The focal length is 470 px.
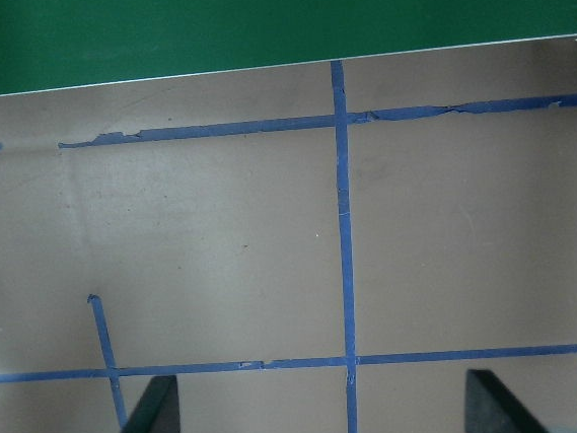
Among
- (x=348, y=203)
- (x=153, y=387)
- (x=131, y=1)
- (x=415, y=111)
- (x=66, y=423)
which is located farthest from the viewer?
(x=66, y=423)

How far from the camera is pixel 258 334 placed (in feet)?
1.523

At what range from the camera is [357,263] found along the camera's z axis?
0.438 metres

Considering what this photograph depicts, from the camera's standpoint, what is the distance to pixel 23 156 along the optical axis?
416 millimetres

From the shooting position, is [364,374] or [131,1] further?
[364,374]

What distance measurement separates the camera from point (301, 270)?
1.449 ft

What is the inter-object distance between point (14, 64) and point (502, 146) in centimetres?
38.5

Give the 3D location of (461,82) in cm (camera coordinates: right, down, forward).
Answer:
(14.3, -11.1, 38.5)

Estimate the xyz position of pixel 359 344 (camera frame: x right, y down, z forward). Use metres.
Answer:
(0.070, 0.126, 0.464)

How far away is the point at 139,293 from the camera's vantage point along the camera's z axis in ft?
1.492

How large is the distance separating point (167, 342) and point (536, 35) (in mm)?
409

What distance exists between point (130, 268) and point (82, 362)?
0.399 feet

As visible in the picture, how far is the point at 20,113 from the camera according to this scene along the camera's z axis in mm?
404

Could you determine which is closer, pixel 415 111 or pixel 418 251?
pixel 415 111

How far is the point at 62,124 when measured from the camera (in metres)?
0.406

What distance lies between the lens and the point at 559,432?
489 millimetres

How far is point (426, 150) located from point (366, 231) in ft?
0.291

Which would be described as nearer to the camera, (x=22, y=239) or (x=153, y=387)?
(x=153, y=387)

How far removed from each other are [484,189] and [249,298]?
0.237 metres

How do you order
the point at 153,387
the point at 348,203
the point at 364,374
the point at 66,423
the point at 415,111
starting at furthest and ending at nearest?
1. the point at 66,423
2. the point at 364,374
3. the point at 348,203
4. the point at 415,111
5. the point at 153,387

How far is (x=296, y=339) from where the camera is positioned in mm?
465

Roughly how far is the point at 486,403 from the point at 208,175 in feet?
1.064

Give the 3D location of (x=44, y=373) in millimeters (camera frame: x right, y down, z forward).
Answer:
(-253, 163, 487)
